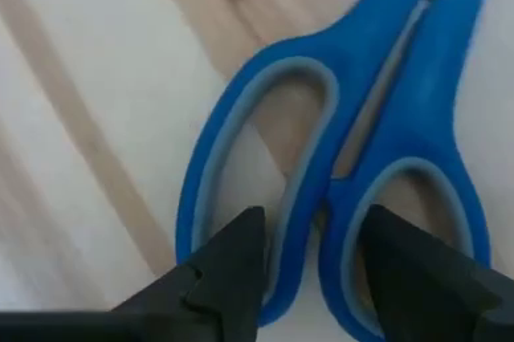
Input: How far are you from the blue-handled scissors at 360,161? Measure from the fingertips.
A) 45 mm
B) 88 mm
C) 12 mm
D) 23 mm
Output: D
